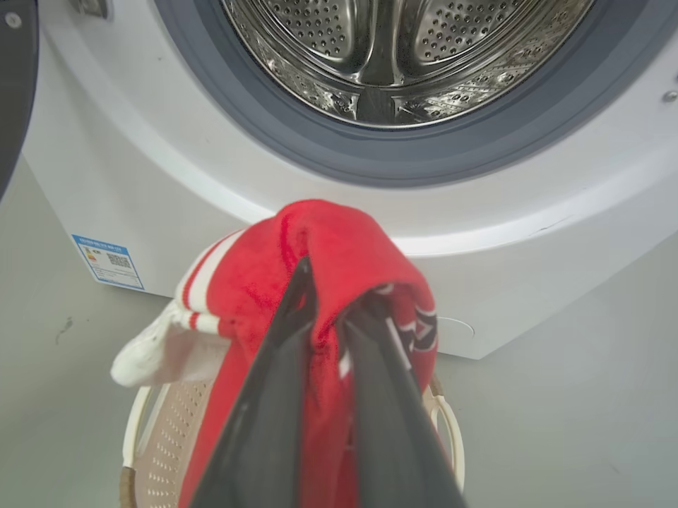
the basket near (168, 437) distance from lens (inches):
14.6
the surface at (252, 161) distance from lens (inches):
12.6
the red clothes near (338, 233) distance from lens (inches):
4.0
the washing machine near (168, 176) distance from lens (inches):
12.5
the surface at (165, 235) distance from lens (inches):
15.4
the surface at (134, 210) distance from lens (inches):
14.3
